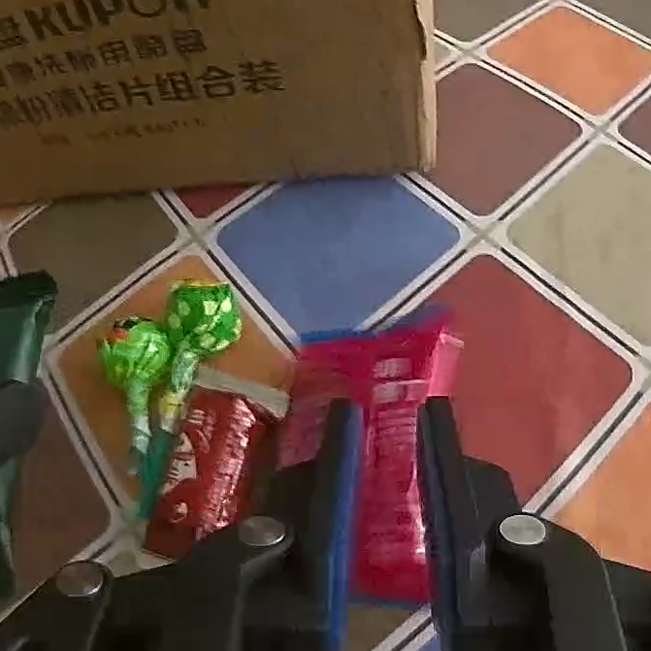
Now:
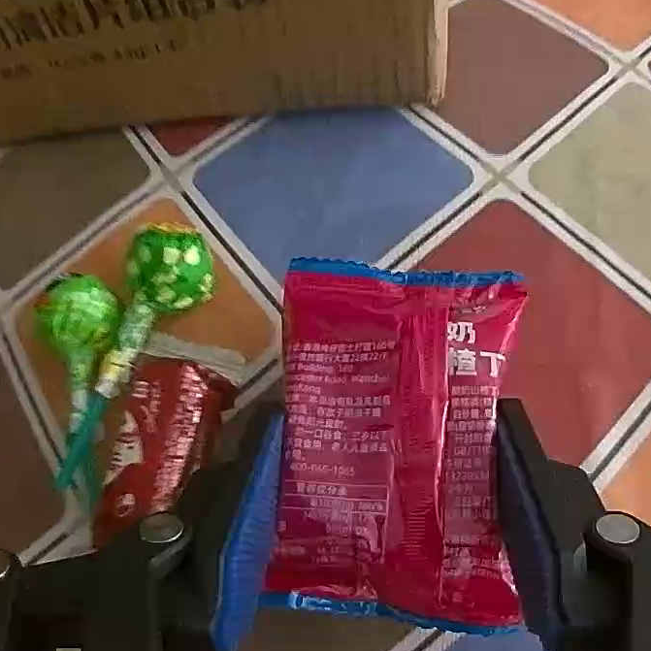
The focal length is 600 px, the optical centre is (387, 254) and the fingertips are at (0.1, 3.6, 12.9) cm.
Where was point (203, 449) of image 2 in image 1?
[249, 468]
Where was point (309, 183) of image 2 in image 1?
[316, 243]
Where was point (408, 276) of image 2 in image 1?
[404, 322]
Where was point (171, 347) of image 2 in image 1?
[223, 382]
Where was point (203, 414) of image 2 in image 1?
[250, 440]
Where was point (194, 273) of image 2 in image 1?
[229, 319]
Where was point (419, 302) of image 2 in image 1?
[412, 344]
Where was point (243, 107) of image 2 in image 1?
[258, 175]
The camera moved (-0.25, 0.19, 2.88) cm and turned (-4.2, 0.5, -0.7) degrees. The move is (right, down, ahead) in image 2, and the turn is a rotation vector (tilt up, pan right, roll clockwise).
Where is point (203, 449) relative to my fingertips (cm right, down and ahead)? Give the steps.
Same point in image 1: (249, 468)
Lens distortion: too large to triangulate
Depth ≈ 12.4 cm
Right of the camera ≈ -4.1 cm
Down from the camera ≈ 4.3 cm
Offset = (right, down, depth) - fingertips = (-4.1, 4.3, 12.4) - (0.1, 3.6, 12.9) = (-4.2, 0.7, -0.5) cm
If I closed now, would that point be between the fingertips? maybe
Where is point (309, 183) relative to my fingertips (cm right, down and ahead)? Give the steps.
Same point in image 1: (316, 243)
Lens distortion: small
Without the rotation = (316, 243) rotated by (4.2, -0.5, 0.7) degrees = (311, 198)
Shift in y = 198 - 183 = 15 px
Pixels from centre = 198 - 254 = -56 px
Depth = (focal length · move down - pixels from centre · move ahead) / shift = (600 · 0.19 - (-56) · 2.88) / 15 = (114 - (-161.28)) / 15 = 275.28 / 15 = 18.4 cm
Right of the camera = (x - centre x) · depth / focal length = (309 - 387) · 18.4 / 600 = -2.4 cm
Down from the camera = (y - centre y) · depth / focal length = (183 - 254) · 18.4 / 600 = -2.2 cm
Offset = (right, down, depth) - fingertips = (-2.4, -2.2, 18.4) - (0.1, 3.6, 12.9) = (-2.5, -5.8, 5.5) cm
If I closed now, would that point be between the fingertips? no
